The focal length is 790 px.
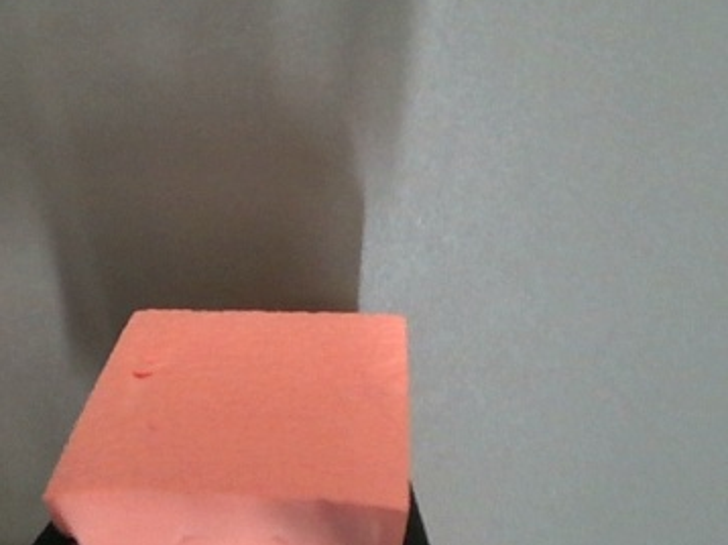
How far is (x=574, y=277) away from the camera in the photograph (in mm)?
209

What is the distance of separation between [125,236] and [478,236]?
0.09m

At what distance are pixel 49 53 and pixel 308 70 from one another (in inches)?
2.25

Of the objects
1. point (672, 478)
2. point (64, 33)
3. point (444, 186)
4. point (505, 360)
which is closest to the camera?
point (64, 33)

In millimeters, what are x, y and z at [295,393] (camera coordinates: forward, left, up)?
(146, 13, -22)

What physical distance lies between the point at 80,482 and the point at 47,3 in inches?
3.99

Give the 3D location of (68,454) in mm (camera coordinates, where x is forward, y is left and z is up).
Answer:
(130, 50, -31)

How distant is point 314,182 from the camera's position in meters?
0.19

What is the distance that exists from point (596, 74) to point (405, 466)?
0.344ft

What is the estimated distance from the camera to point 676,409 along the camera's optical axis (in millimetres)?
234

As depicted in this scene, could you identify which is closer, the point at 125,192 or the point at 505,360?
the point at 125,192

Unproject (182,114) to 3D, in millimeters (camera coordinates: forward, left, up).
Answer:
(176, 42, 36)

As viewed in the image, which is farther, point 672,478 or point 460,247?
point 672,478

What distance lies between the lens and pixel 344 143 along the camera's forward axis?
0.18 meters

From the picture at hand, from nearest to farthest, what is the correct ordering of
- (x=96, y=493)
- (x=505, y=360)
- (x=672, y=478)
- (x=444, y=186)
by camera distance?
1. (x=96, y=493)
2. (x=444, y=186)
3. (x=505, y=360)
4. (x=672, y=478)

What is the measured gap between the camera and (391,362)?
0.16m

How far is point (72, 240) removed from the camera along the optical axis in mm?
187

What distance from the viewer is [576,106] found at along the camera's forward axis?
0.19 m

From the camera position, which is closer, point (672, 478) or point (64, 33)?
point (64, 33)

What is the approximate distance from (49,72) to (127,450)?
0.290 ft

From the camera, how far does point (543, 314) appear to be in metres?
0.21

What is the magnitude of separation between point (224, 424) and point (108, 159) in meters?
0.08

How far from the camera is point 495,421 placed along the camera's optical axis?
0.747 feet
